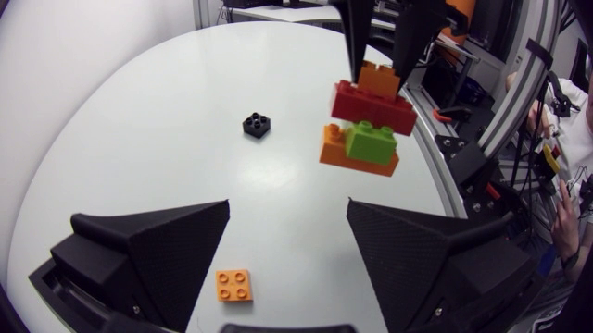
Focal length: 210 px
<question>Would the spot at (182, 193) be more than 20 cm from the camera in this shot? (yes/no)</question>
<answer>Yes</answer>
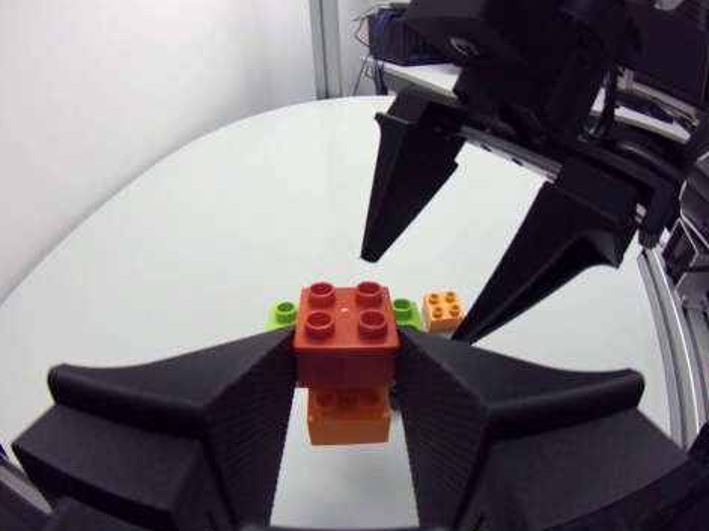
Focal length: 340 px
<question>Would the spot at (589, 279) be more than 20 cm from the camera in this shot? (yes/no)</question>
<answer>Yes</answer>
